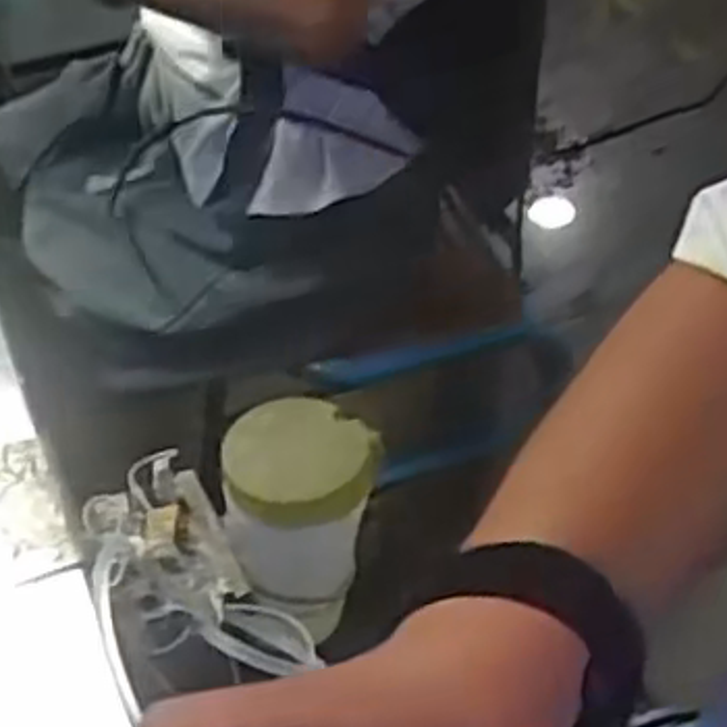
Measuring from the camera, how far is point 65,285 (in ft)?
2.855

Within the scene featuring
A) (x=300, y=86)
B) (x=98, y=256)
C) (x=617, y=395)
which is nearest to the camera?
(x=617, y=395)

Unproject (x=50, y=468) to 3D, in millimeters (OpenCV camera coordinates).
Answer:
(-149, 50, 568)

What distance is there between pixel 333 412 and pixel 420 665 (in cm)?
34.6

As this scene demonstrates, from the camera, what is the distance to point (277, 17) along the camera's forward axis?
0.714 meters

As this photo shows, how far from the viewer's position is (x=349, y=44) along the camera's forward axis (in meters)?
0.767

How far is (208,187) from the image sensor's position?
83.6 centimetres

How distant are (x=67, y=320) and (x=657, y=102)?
1.487m

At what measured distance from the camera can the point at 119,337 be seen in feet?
2.848

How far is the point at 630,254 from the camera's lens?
5.251 ft

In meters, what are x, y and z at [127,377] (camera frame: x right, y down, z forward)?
(-0.172, 0.010, 0.879)

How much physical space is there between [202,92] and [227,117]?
0.036 m

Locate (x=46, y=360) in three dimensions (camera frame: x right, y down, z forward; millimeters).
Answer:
(-224, -2, 852)

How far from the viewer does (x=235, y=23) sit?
715mm

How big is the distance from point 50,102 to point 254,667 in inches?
26.47

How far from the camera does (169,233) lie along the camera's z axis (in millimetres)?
849

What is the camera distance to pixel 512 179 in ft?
5.143

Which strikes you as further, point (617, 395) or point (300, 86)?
point (300, 86)

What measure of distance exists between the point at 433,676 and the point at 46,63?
4.286 ft

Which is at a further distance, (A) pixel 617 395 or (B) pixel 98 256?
(B) pixel 98 256

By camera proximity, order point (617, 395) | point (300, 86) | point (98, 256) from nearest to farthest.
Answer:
point (617, 395)
point (300, 86)
point (98, 256)

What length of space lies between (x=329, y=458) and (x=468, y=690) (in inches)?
12.84
